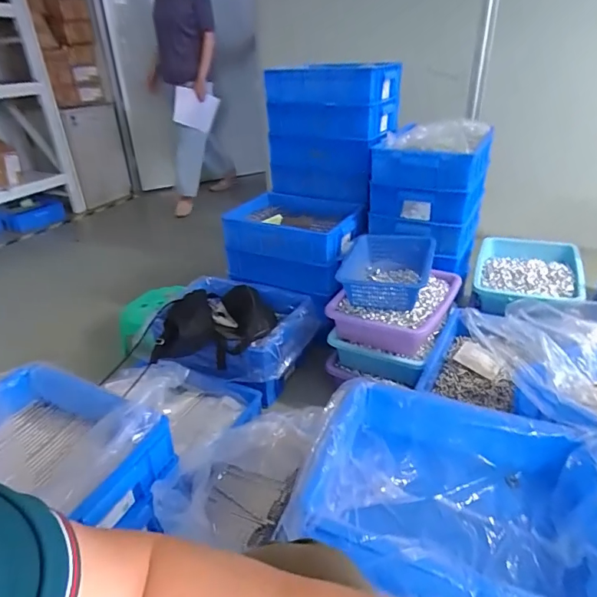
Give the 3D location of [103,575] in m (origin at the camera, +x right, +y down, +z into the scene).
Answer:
(-0.130, 0.184, 0.288)

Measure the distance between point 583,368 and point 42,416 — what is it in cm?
113.7

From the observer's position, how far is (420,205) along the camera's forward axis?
4.229ft

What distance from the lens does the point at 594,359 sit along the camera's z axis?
0.897 m

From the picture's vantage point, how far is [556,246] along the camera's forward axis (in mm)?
1417

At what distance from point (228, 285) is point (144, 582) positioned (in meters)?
1.228

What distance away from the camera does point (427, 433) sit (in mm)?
831

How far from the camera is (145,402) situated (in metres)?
0.783

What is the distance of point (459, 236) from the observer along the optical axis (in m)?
1.264

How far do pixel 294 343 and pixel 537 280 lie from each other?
747 millimetres

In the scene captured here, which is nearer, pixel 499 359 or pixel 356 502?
pixel 356 502

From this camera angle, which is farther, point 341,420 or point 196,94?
point 196,94

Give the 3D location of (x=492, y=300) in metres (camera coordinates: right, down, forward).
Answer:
(0.578, 0.006, 1.288)

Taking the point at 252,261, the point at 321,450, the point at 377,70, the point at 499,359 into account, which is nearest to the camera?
the point at 321,450

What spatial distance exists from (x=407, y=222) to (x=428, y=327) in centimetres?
38.7

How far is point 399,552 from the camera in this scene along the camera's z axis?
0.559 m

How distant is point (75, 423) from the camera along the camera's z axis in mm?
907

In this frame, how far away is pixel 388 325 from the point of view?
111.9 cm

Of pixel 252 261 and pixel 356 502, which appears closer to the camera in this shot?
pixel 356 502

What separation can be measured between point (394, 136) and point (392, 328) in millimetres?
642

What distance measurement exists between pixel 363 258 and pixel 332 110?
1.498 ft

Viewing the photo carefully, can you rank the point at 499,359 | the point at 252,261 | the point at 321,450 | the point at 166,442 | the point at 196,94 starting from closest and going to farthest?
the point at 321,450
the point at 166,442
the point at 499,359
the point at 252,261
the point at 196,94

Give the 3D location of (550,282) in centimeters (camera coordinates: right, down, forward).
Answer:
(74.3, -4.6, 127.4)
